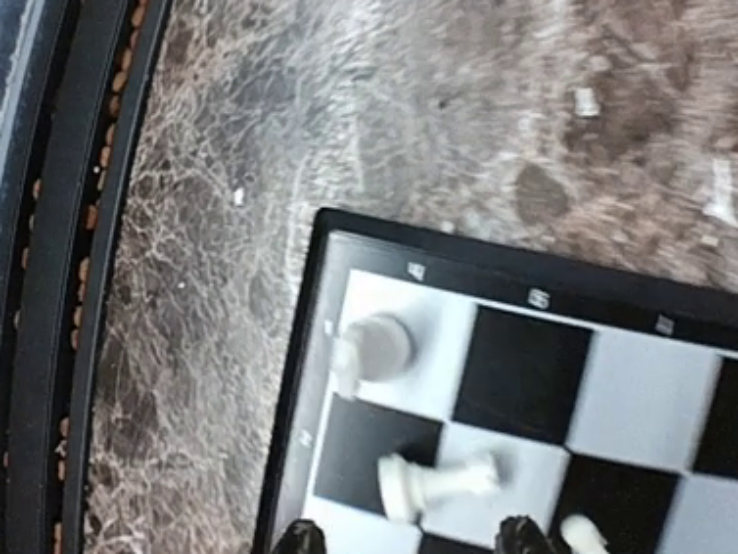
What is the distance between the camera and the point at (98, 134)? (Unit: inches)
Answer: 8.5
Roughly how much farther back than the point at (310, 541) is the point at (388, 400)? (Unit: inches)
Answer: 3.2
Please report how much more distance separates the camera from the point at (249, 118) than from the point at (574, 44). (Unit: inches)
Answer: 1.0
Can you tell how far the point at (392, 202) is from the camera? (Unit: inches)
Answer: 7.4
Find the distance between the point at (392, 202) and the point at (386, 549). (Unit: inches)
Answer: 3.8
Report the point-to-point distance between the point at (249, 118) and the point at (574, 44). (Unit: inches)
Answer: 3.9
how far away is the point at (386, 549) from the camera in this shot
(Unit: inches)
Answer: 6.9
